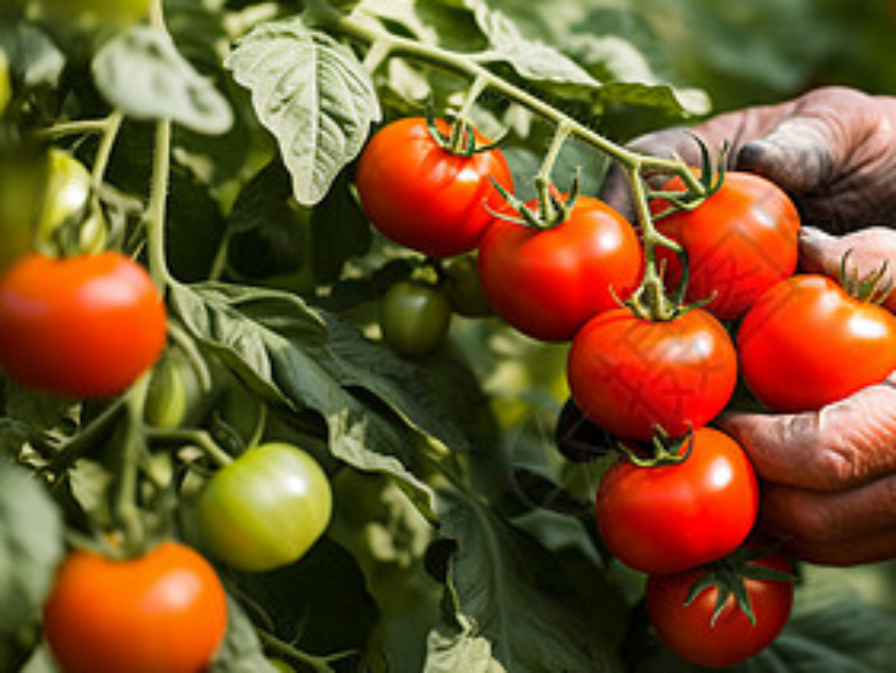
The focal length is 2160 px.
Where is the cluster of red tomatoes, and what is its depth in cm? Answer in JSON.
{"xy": [652, 349], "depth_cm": 72.4}
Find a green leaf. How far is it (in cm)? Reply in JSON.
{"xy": [330, 377], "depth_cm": 74.0}
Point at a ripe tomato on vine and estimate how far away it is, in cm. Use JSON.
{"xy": [432, 183], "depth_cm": 74.4}
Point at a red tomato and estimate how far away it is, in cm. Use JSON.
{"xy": [135, 617], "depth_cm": 63.6}
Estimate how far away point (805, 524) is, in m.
0.782
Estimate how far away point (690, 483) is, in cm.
73.1
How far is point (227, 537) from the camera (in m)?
0.671
